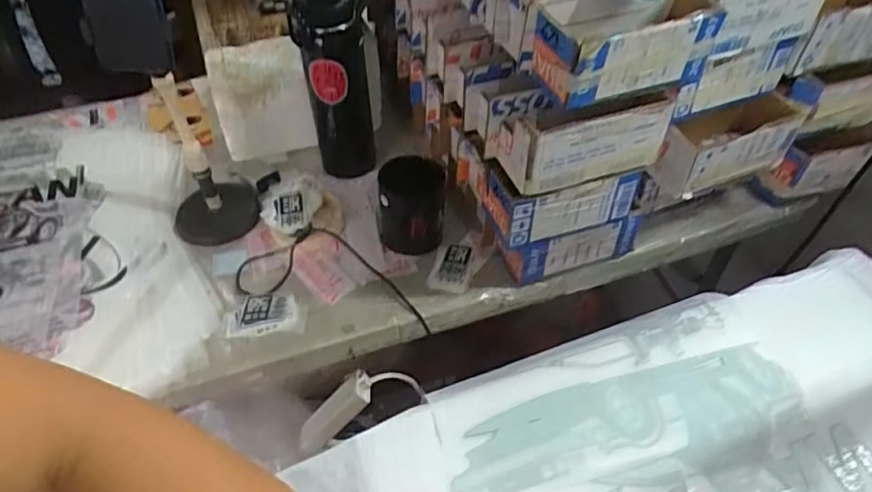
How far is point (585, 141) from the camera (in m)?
0.550
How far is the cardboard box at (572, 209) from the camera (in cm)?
64.4
